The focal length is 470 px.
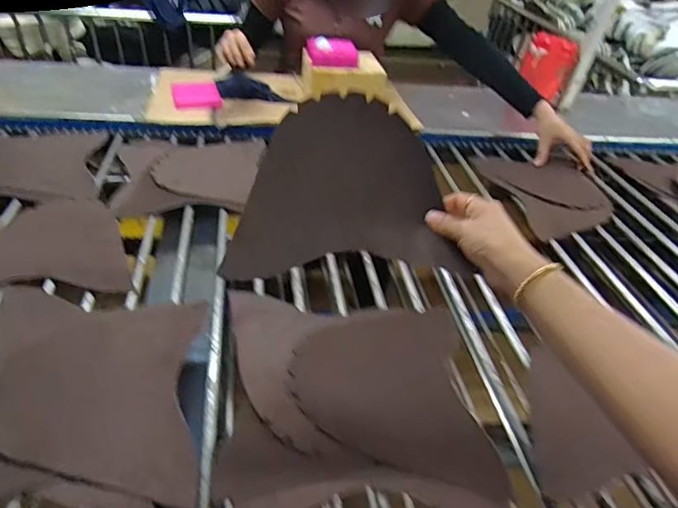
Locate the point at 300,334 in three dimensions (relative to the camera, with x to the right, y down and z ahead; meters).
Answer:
(-0.050, 0.103, 0.599)

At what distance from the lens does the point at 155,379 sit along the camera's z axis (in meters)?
0.521

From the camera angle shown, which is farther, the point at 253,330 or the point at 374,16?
the point at 374,16

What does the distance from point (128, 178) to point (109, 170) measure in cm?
4.5

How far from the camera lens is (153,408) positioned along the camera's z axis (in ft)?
1.622

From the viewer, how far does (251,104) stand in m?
1.073

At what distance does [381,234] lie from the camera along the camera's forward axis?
1.654ft

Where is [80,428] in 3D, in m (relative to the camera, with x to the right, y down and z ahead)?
(-0.268, 0.181, 0.466)

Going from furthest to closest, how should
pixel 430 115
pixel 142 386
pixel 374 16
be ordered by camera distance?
1. pixel 430 115
2. pixel 374 16
3. pixel 142 386

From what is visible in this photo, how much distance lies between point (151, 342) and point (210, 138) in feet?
1.883

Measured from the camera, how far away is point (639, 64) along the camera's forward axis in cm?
164.9

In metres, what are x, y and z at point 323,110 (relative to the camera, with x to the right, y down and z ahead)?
(-0.020, -0.167, 0.548)

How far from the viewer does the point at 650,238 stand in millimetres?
911

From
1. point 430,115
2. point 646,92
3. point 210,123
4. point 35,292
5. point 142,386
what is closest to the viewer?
point 142,386

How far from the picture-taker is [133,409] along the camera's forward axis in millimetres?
491

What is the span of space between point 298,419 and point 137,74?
101.8 cm

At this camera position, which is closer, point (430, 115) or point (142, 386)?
point (142, 386)

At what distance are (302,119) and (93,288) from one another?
361 mm

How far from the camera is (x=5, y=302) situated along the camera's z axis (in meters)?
0.571

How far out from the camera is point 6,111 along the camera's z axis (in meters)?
0.957

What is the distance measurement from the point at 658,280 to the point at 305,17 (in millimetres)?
942

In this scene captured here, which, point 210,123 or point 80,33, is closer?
point 210,123

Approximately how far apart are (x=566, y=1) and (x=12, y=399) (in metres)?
2.314
